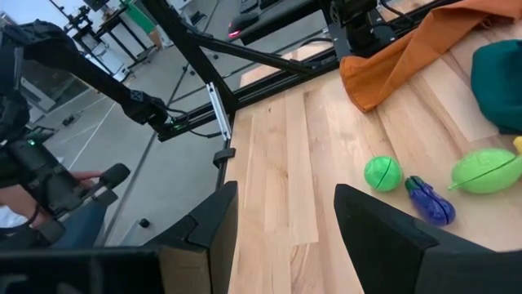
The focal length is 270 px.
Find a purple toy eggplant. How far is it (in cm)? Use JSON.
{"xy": [435, 208], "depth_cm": 31.0}
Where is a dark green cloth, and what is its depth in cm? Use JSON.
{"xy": [497, 58], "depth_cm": 40.3}
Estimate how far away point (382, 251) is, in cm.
7.5
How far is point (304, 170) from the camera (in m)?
0.49
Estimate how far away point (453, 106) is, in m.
0.42
